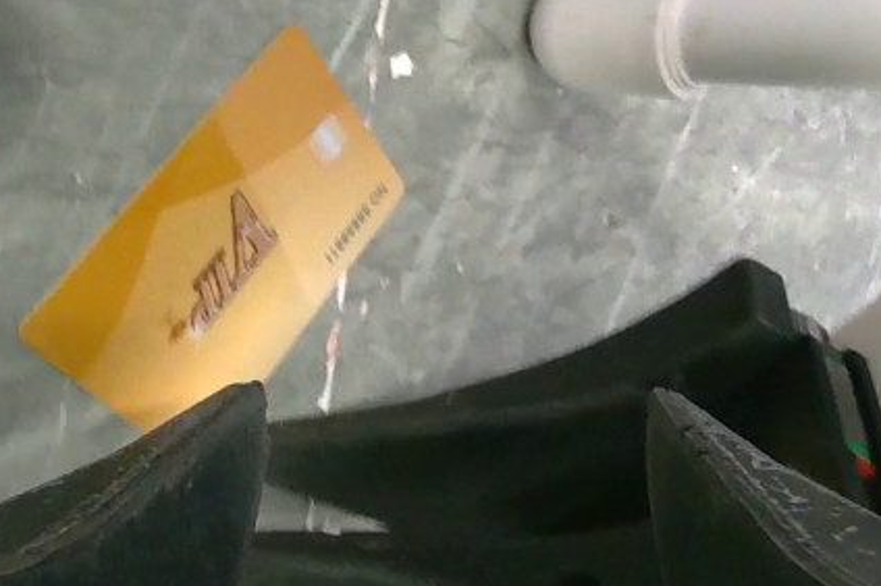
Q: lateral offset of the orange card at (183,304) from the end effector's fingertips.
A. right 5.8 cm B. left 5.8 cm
B.

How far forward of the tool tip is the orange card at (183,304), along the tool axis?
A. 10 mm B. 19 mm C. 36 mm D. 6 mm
C.

